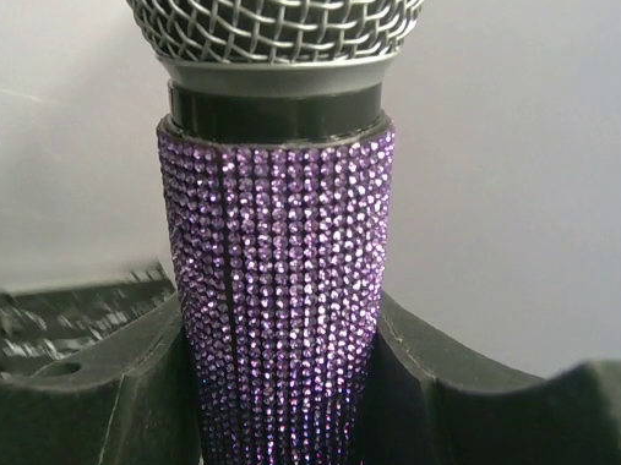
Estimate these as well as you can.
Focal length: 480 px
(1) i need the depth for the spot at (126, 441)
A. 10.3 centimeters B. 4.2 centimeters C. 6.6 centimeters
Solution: C. 6.6 centimeters
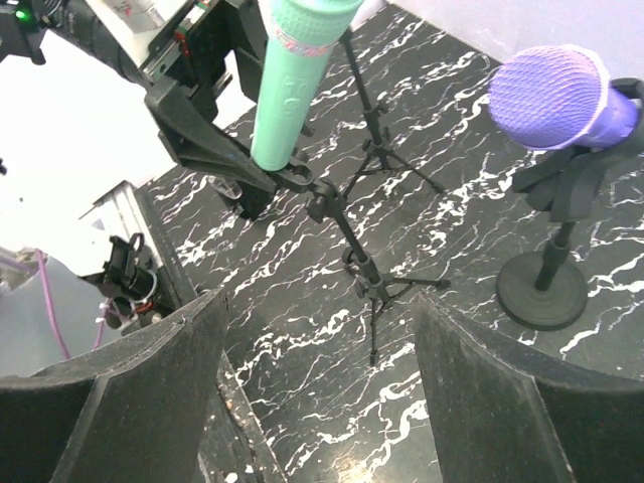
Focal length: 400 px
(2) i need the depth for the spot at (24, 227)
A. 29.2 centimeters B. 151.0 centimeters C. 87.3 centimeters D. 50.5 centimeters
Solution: D. 50.5 centimeters
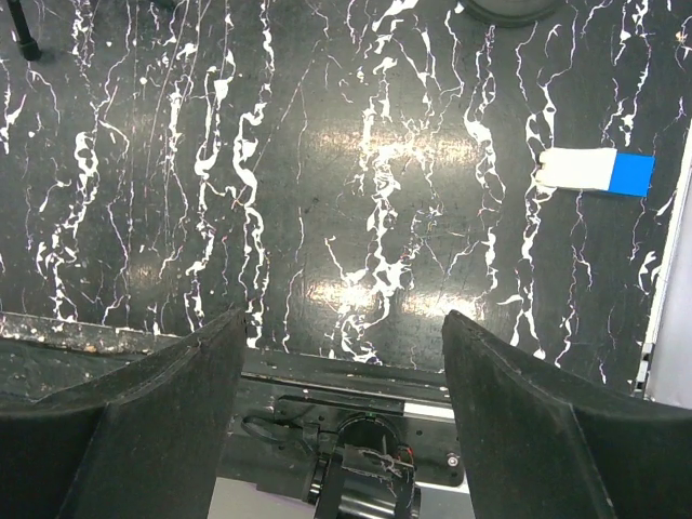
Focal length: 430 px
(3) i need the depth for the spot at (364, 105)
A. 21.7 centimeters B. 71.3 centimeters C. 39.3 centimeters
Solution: C. 39.3 centimeters
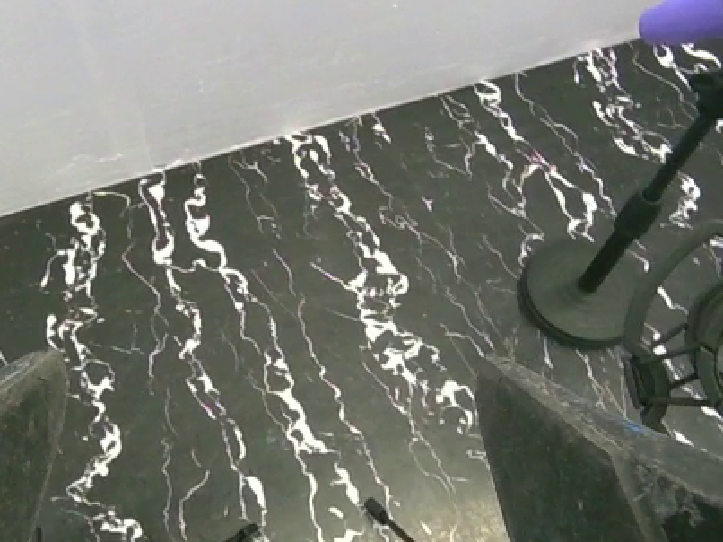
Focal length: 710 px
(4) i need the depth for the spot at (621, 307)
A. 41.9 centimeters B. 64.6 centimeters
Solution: B. 64.6 centimeters
